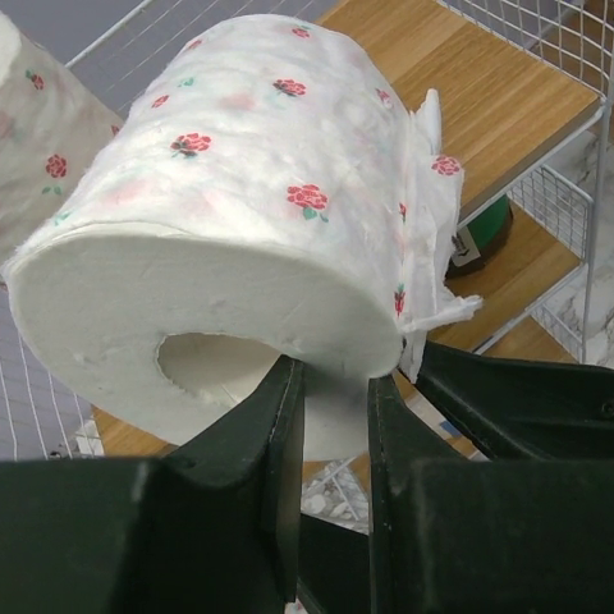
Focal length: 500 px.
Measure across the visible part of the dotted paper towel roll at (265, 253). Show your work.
Actual size ≈ 14.1 cm
Opposite edges: (132, 423), (393, 93)
Size in pixels = √((393 − 132)² + (423 − 93)²) = 421 px
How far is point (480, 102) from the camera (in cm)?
25.2
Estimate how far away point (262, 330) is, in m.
0.12
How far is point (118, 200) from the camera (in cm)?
10.6
